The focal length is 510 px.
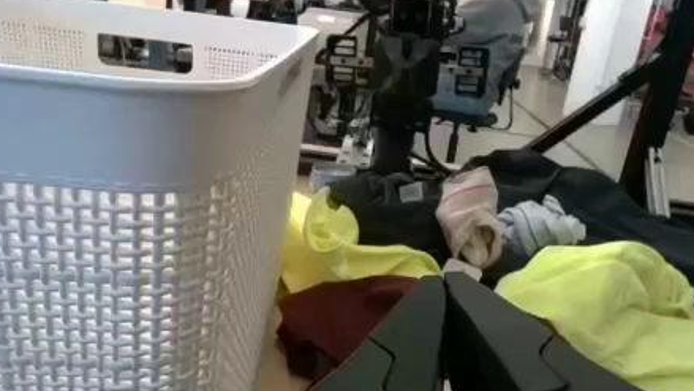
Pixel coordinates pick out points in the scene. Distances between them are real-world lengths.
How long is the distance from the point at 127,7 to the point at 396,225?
30.4 cm

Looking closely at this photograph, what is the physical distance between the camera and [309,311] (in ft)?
1.247

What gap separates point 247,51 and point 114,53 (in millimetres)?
117

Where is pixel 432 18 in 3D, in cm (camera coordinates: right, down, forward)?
(9.9, -20.2, 58.2)

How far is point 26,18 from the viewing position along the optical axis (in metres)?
0.455

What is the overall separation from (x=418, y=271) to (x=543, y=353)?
359mm

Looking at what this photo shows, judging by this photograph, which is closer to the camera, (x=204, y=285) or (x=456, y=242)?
(x=204, y=285)

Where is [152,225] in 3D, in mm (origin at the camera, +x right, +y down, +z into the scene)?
(-48, 8, 131)

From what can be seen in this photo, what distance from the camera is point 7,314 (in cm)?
14.0

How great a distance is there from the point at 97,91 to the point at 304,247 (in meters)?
0.315

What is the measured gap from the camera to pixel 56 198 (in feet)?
0.413

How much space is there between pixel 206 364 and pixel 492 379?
4.55 inches

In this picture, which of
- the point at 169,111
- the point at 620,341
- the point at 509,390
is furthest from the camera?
the point at 620,341

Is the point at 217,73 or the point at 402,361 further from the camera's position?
the point at 217,73

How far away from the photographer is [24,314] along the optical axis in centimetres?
14.0

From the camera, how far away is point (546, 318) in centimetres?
34.4

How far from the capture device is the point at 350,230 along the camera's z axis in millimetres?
446

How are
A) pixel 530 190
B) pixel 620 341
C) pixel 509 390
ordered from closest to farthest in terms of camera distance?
1. pixel 509 390
2. pixel 620 341
3. pixel 530 190

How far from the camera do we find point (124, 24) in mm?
461

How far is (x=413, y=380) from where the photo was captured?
0.061 m

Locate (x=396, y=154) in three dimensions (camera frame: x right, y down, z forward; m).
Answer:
(0.072, -0.058, 0.734)

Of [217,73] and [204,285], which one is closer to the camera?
[204,285]
